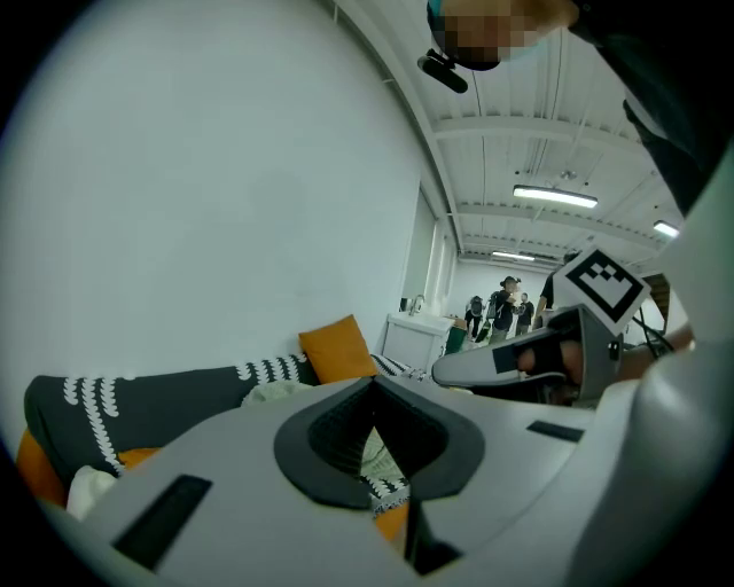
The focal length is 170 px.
Input: Check: pixel (396, 263) nearer than 2 m to camera? True or false?
Output: true
Input: Check: pixel (325, 280) nearer than 0.4 m to camera? True or false?
Output: false
Input: Check: pixel (427, 276) nearer than 2 m to camera? True or false?
Output: false
Input: Check: pixel (467, 264) nearer than 3 m to camera? True or false?
Output: false
Input: Check: pixel (398, 214) nearer than 0.7 m to camera? True or false?
Output: false
